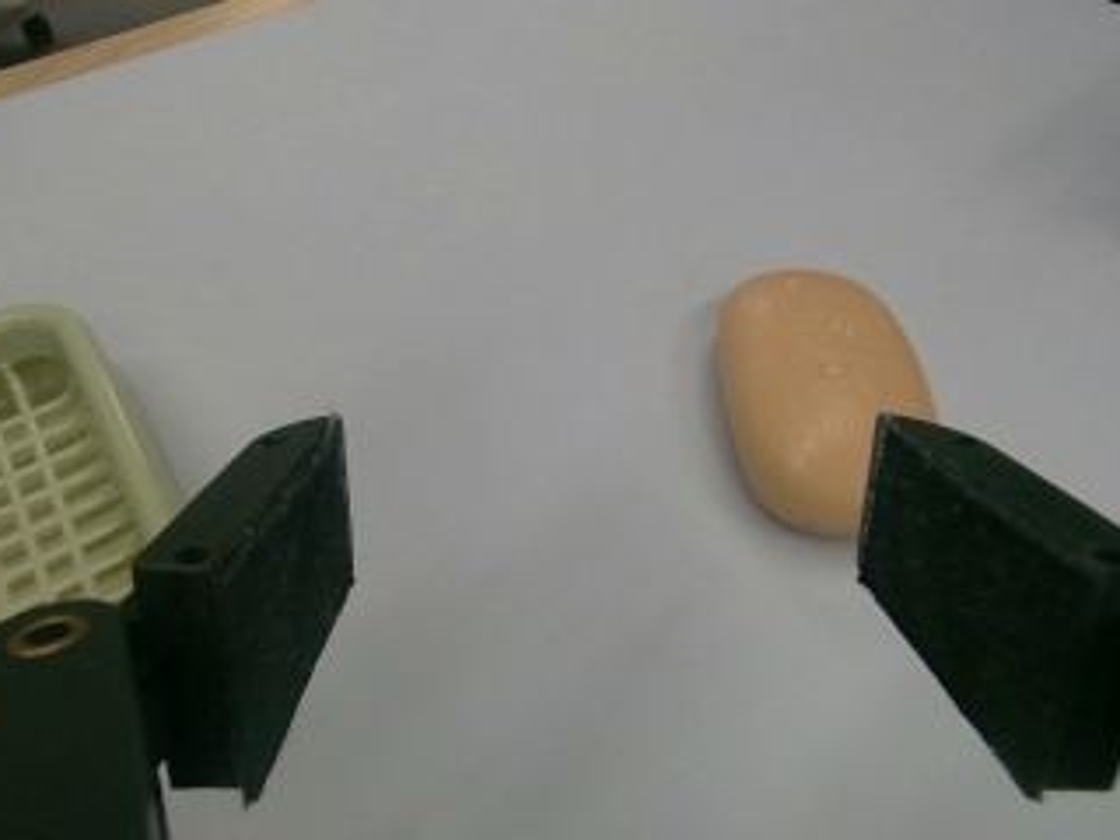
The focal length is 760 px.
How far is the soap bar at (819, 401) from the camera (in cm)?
21.7
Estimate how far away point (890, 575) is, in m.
0.093
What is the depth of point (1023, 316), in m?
0.255
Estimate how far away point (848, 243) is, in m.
0.278
